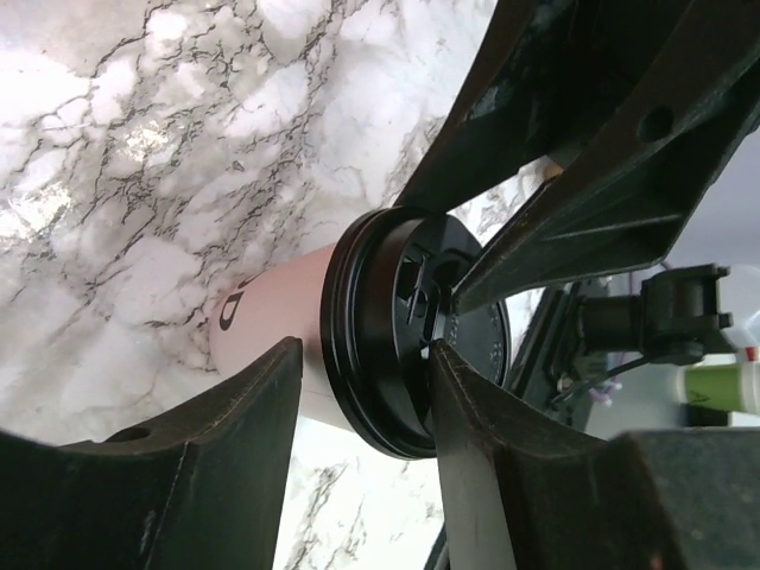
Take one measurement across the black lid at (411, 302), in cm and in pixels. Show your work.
Actual size ≈ 8.6 cm
Endpoints: (401, 208), (428, 456)
Apparent size = √((428 − 401)² + (456 − 208)²) = 249 px
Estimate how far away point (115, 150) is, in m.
0.202
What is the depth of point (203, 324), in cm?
22.2
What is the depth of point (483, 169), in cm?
18.7
